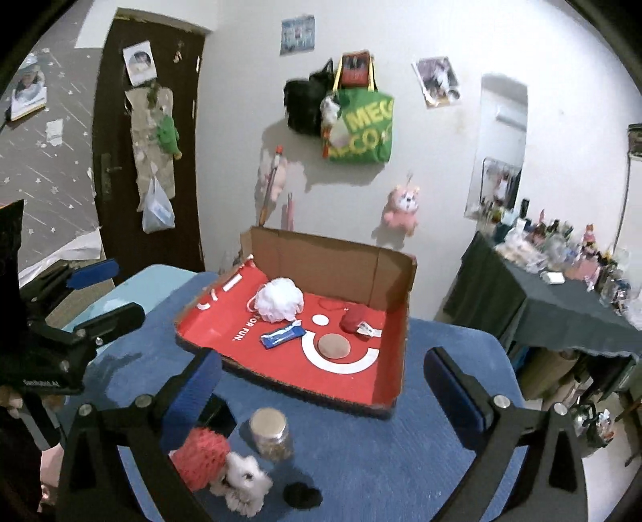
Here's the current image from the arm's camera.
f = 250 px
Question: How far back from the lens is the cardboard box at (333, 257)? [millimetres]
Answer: 490 mm.

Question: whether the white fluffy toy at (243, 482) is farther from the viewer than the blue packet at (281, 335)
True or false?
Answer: False.

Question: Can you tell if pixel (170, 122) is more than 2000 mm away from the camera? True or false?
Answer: False.

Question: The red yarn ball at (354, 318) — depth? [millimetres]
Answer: 442 mm.

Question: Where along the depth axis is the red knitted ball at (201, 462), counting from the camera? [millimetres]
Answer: 173 mm.

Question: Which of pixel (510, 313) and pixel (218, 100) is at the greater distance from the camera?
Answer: Pixel (218, 100).

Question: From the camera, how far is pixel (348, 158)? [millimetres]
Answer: 1059 mm.

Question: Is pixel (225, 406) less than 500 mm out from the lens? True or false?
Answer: True.

